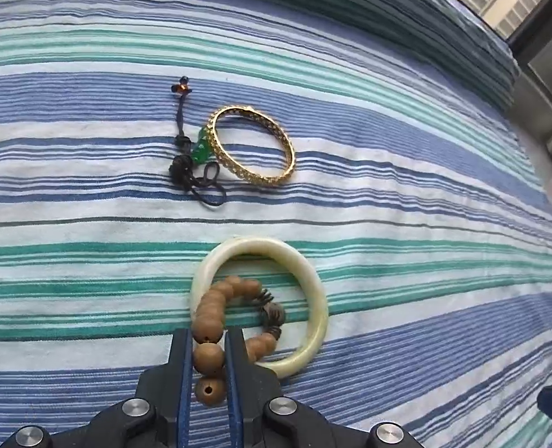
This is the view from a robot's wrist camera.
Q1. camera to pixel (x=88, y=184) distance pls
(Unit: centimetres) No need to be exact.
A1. 17 cm

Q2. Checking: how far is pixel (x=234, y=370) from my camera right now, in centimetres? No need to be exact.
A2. 10 cm

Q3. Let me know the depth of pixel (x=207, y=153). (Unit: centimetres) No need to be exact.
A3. 21 cm

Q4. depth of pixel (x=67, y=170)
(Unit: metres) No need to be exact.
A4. 0.17 m

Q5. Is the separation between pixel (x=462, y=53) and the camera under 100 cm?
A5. yes

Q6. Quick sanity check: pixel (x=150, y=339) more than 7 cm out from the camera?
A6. yes

